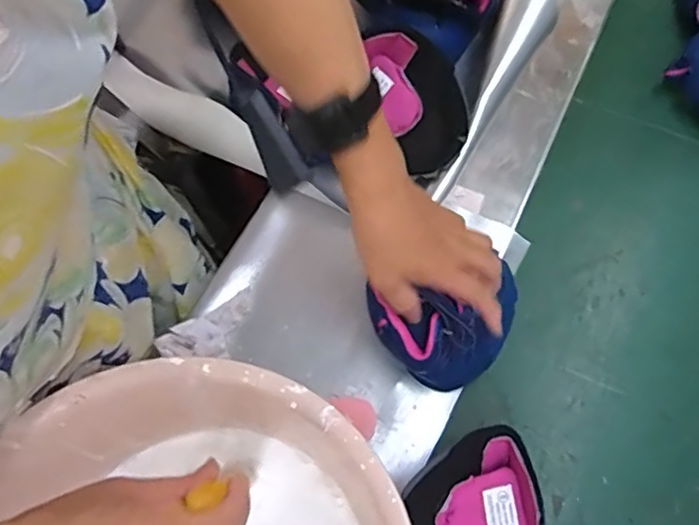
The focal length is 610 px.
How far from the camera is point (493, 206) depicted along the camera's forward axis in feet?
1.986

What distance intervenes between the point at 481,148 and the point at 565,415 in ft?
0.930

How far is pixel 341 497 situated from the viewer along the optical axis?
478mm

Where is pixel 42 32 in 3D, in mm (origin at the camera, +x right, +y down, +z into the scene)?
(-97, -74, 212)

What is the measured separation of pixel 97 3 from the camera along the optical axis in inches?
8.62

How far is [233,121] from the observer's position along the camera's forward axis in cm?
61.1

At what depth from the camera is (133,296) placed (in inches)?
20.08

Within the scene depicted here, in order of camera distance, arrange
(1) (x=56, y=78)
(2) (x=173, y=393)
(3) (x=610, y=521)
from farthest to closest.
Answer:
(3) (x=610, y=521), (2) (x=173, y=393), (1) (x=56, y=78)

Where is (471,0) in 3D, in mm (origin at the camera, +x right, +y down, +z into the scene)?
(129, -275, 635)

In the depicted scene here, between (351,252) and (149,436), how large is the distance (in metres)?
0.239

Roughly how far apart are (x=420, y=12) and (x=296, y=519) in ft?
1.596

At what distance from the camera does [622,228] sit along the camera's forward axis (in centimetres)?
61.3

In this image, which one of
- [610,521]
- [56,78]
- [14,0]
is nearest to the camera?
[14,0]

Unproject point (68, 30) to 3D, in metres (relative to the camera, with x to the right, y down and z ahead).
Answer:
(-0.092, -0.077, 0.219)

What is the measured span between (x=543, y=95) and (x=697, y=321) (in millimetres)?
296

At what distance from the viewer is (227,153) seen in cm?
62.0

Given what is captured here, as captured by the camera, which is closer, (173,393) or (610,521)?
(173,393)

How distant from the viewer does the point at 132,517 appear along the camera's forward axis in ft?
1.124

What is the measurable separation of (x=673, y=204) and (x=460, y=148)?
0.817 ft

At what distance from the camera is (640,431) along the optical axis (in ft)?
1.733

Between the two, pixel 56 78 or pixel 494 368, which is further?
pixel 494 368

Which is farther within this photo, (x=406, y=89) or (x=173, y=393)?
(x=406, y=89)
